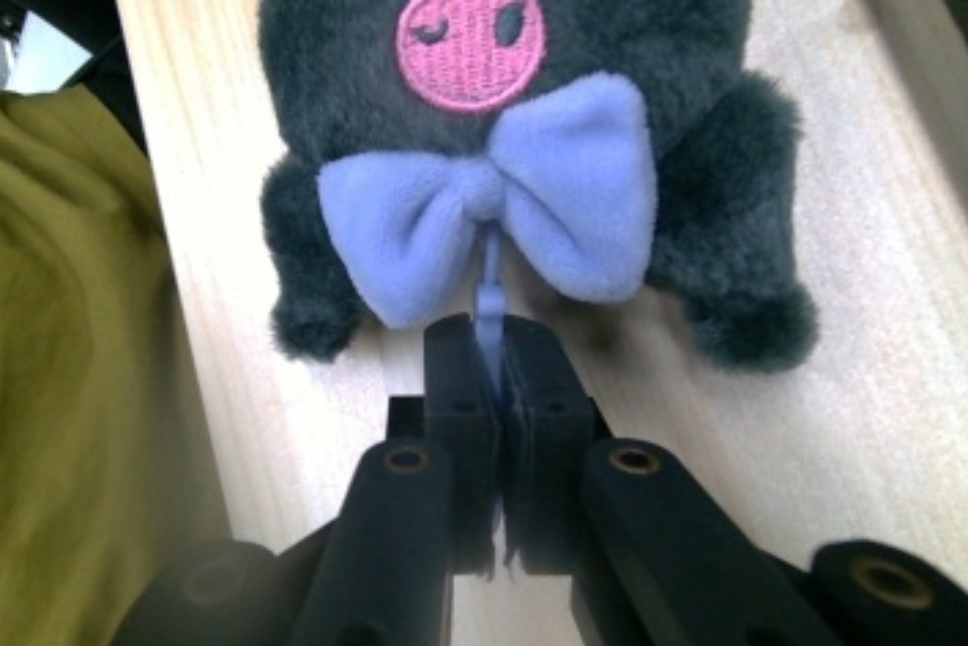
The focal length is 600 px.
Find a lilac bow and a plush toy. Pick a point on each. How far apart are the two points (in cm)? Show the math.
Lilac bow: at (553, 149), depth ~ 8.7 cm
Plush toy: at (602, 154), depth ~ 8.5 cm
Gap in the image plane ~ 0.7 cm
Depth gap = 8.7 - 8.5 = 0.2 cm
Straight-line distance = sqrt(gap in the image plane**2 + depth gap**2) = sqrt(0.7**2 + 0.2**2) = 0.7 cm
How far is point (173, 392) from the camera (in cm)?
21.5
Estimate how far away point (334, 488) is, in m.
0.135
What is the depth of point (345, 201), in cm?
9.9
